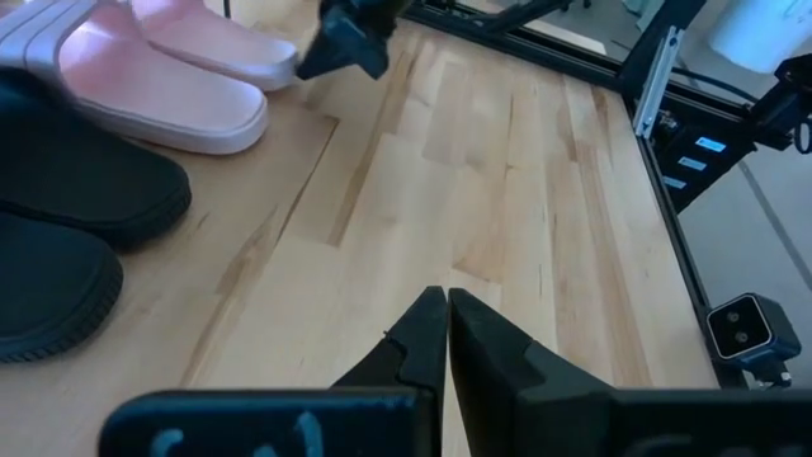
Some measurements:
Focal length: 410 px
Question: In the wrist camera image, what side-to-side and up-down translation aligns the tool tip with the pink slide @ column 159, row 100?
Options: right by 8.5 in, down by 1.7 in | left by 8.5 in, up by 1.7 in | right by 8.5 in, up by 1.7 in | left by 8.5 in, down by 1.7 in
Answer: left by 8.5 in, up by 1.7 in

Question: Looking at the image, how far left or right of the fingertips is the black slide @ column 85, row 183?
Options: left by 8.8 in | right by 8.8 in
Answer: left by 8.8 in

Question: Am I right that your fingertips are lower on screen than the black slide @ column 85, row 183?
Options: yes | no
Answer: yes

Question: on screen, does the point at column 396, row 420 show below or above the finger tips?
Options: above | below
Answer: below

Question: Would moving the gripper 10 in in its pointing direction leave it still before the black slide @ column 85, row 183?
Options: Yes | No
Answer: No

